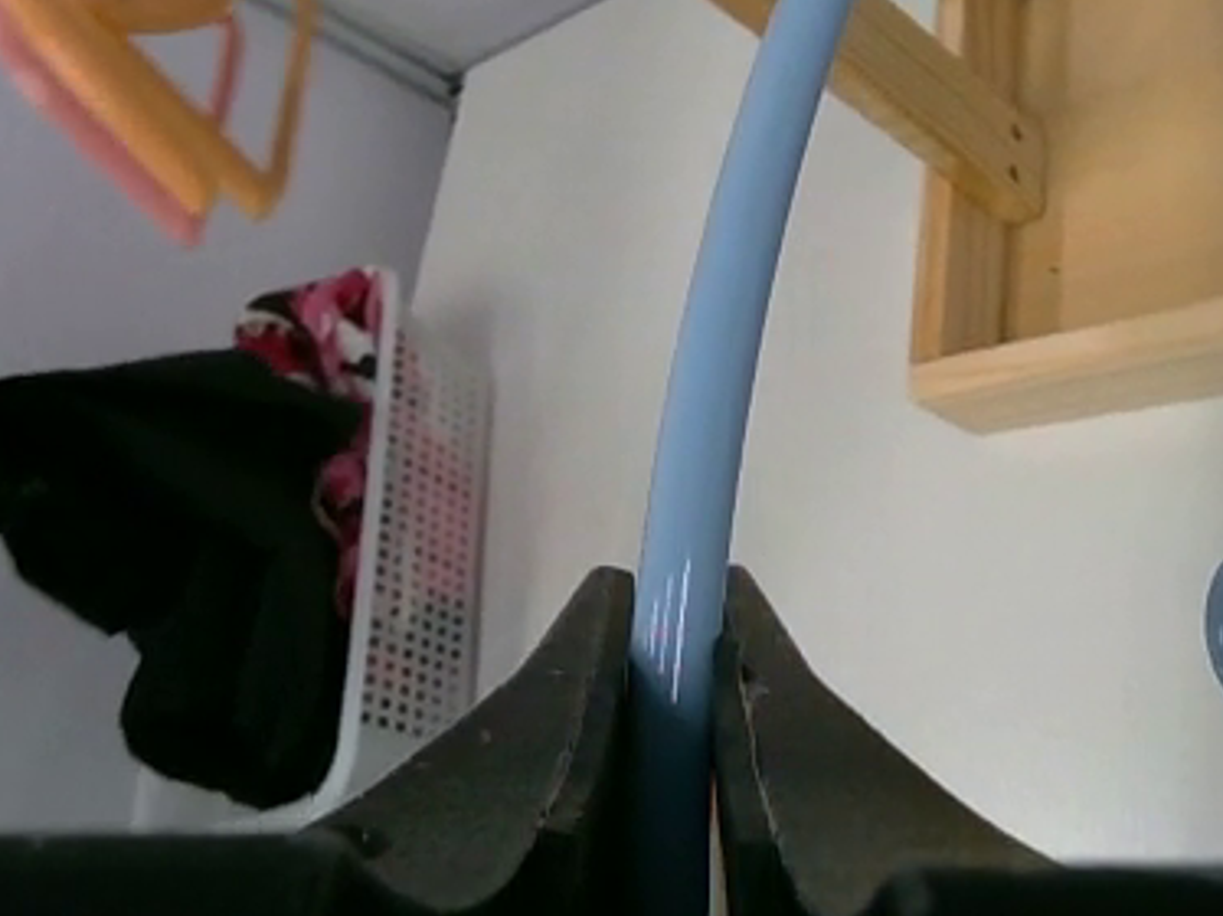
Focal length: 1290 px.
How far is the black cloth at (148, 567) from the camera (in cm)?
70.0
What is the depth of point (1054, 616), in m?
0.508
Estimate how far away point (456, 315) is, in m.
0.948
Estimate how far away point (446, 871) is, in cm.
6.8
